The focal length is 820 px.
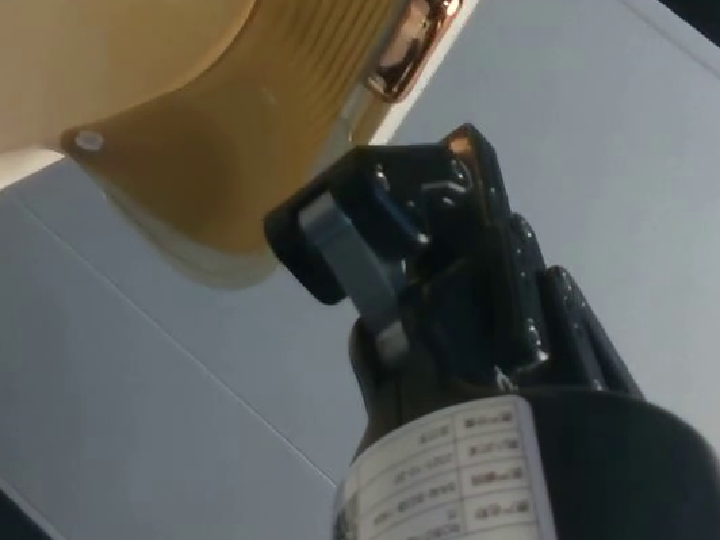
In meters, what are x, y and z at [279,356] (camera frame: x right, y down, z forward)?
(-0.127, 0.137, 1.291)

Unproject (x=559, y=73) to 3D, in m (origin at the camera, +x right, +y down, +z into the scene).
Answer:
(0.281, -0.276, 1.170)

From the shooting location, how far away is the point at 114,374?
4.453 ft

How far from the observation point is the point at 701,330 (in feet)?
3.861

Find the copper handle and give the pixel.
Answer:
[409,35]

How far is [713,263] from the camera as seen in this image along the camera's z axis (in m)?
1.161

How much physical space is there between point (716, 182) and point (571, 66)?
25.3 cm

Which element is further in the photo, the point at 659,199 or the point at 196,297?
the point at 196,297

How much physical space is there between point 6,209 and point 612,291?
96.4 centimetres

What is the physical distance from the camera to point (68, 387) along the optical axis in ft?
4.525

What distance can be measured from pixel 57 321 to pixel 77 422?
6.92 inches

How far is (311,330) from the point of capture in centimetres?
127.2

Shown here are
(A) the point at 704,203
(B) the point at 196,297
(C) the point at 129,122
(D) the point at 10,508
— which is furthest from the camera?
(D) the point at 10,508

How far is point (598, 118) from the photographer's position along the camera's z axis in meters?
1.167

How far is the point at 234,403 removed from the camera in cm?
131.9

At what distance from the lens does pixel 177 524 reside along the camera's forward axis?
1.369 meters

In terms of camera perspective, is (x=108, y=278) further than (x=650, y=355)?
Yes

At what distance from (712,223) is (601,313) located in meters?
0.192
